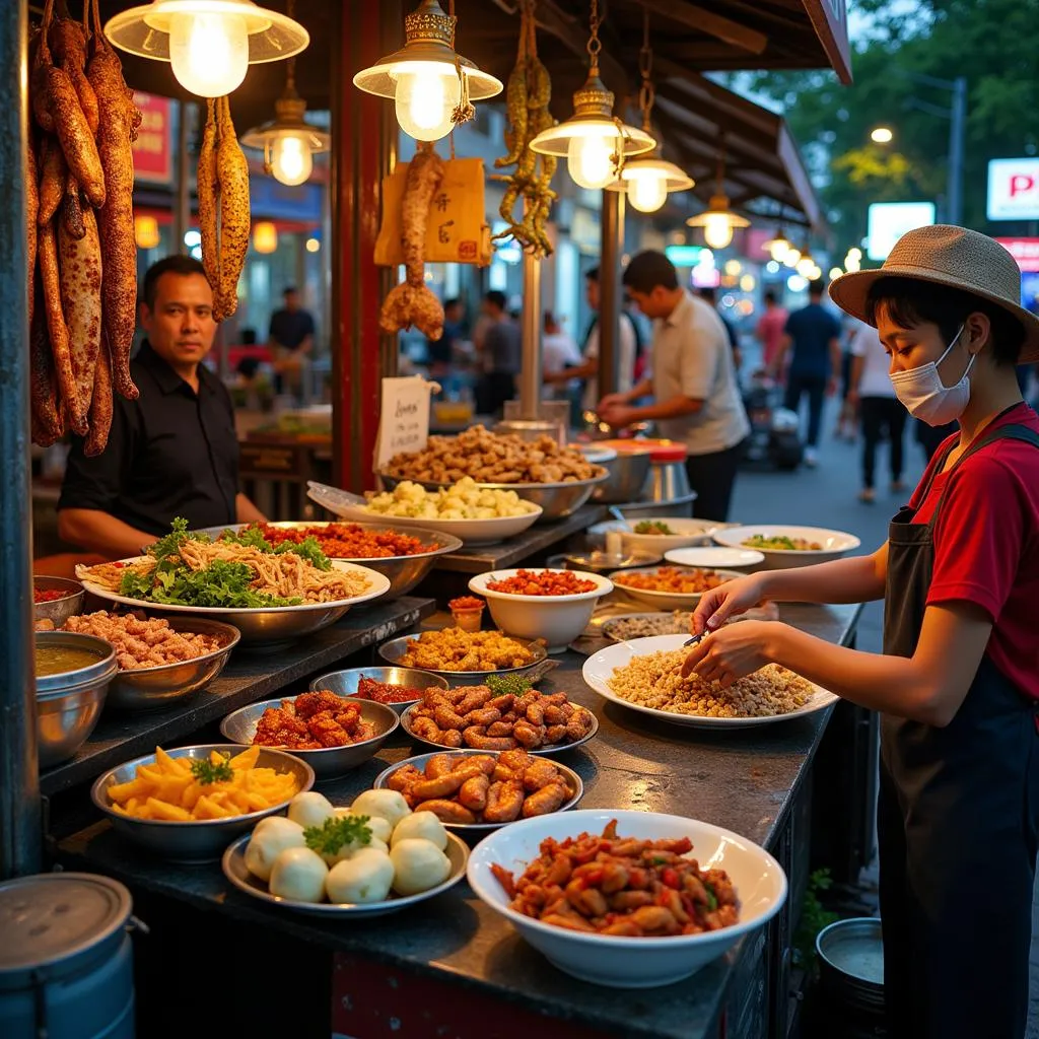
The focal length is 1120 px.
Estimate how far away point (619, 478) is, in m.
5.820
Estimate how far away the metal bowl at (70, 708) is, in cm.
218.8
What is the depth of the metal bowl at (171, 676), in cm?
247.3
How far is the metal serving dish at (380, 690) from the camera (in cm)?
308.2
